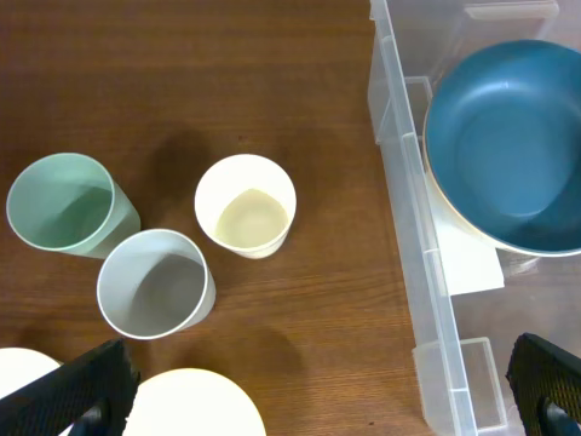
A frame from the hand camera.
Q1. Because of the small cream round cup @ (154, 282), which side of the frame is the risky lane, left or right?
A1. Left.

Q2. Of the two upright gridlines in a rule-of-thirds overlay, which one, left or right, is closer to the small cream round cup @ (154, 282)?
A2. Left.

